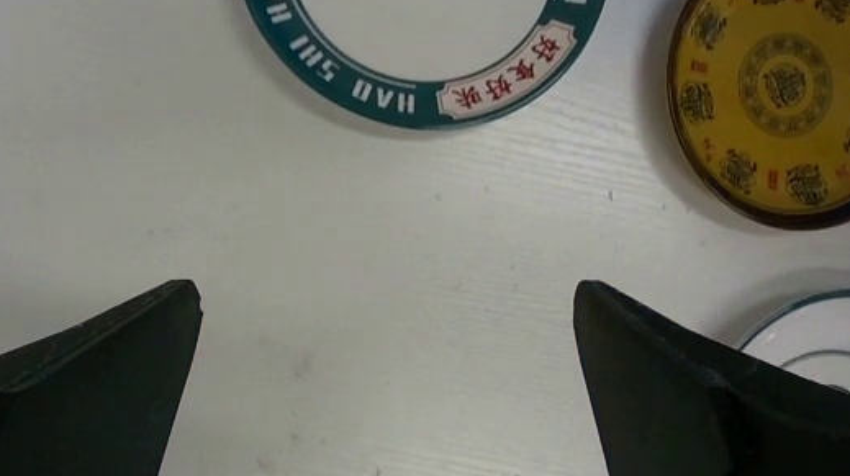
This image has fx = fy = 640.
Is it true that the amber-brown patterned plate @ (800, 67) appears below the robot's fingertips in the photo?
No.
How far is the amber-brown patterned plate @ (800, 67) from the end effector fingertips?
Roughly 29.8 centimetres.
